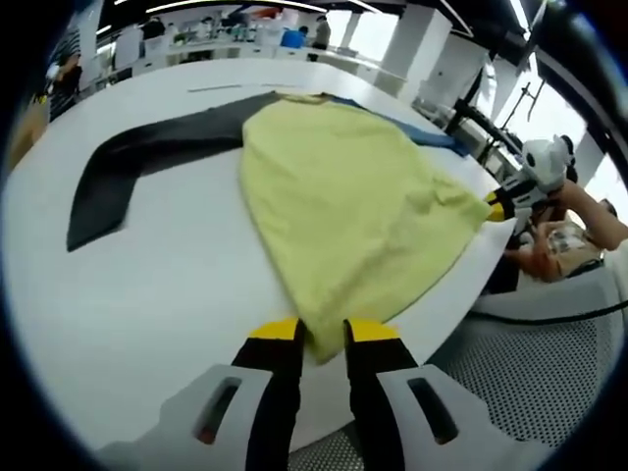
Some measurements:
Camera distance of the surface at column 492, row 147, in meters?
It's roughly 1.148 meters from the lens.
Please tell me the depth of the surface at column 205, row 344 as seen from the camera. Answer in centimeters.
9.6 centimeters or so.
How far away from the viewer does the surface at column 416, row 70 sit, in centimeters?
Around 258.9 centimeters.
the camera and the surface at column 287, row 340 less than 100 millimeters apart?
yes
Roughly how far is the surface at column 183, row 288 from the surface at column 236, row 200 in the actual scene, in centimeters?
roughly 8.7 centimeters
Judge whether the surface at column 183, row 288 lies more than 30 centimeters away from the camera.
no
